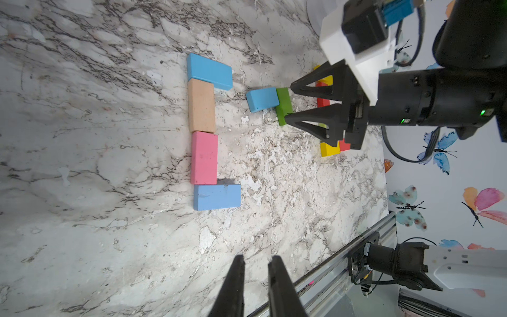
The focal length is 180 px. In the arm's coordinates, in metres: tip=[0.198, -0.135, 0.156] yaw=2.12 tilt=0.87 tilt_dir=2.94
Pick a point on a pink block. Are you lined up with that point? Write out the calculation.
Pink block: at (205, 141)
Where the gripper would land if it went straight down: (177, 221)
Gap right in the image ≈ 0.023 m
Gap up in the image ≈ 0.090 m
Image right, in the arm's axes = (cos(yaw), sin(yaw)) = (cos(2.12), sin(2.12)) = (-0.522, 0.853)
Image up, in the arm's axes = (-sin(yaw), cos(yaw)) = (-0.853, -0.522)
Move = gap right * image right + gap up * image up = 0.023 * (-0.522, 0.853) + 0.090 * (-0.853, -0.522) = (-0.089, -0.027) m
Goal = tip + move = (0.198, -0.135) + (-0.089, -0.027) = (0.109, -0.162) m
Length of the move = sqrt((-0.089)^2 + (-0.027)^2) = 0.093 m
Lined up (within 0.02 m)? 0.093 >= 0.02, so no
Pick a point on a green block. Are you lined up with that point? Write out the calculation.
Green block: at (284, 108)
Where the gripper would land if it went straight down: (177, 221)
Gap right in the image ≈ 0.165 m
Gap up in the image ≈ 0.164 m
Image right, in the arm's axes = (cos(yaw), sin(yaw)) = (cos(2.12), sin(2.12)) = (-0.522, 0.853)
Image up, in the arm's axes = (-sin(yaw), cos(yaw)) = (-0.853, -0.522)
Move = gap right * image right + gap up * image up = 0.165 * (-0.522, 0.853) + 0.164 * (-0.853, -0.522) = (-0.226, 0.055) m
Goal = tip + move = (0.198, -0.135) + (-0.226, 0.055) = (-0.028, -0.080) m
Length of the move = sqrt((-0.226)^2 + 0.055^2) = 0.233 m
Lined up (within 0.02 m)? 0.233 >= 0.02, so no
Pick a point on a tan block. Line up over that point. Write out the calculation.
Tan block: at (201, 94)
Where the gripper would land if it went straight down: (177, 221)
Gap right in the image ≈ 0.017 m
Gap up in the image ≈ 0.145 m
Image right, in the arm's axes = (cos(yaw), sin(yaw)) = (cos(2.12), sin(2.12)) = (-0.522, 0.853)
Image up, in the arm's axes = (-sin(yaw), cos(yaw)) = (-0.853, -0.522)
Move = gap right * image right + gap up * image up = 0.017 * (-0.522, 0.853) + 0.145 * (-0.853, -0.522) = (-0.133, -0.061) m
Goal = tip + move = (0.198, -0.135) + (-0.133, -0.061) = (0.065, -0.196) m
Length of the move = sqrt((-0.133)^2 + (-0.061)^2) = 0.146 m
Lined up to begin with (within 0.02 m)? 0.146 >= 0.02, so no
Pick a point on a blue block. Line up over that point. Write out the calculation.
Blue block: at (205, 69)
Where the gripper would land if it went straight down: (177, 221)
Gap right in the image ≈ 0.020 m
Gap up in the image ≈ 0.176 m
Image right, in the arm's axes = (cos(yaw), sin(yaw)) = (cos(2.12), sin(2.12)) = (-0.522, 0.853)
Image up, in the arm's axes = (-sin(yaw), cos(yaw)) = (-0.853, -0.522)
Move = gap right * image right + gap up * image up = 0.020 * (-0.522, 0.853) + 0.176 * (-0.853, -0.522) = (-0.161, -0.075) m
Goal = tip + move = (0.198, -0.135) + (-0.161, -0.075) = (0.037, -0.210) m
Length of the move = sqrt((-0.161)^2 + (-0.075)^2) = 0.178 m
Lined up to begin with (within 0.02 m)? 0.178 >= 0.02, so no
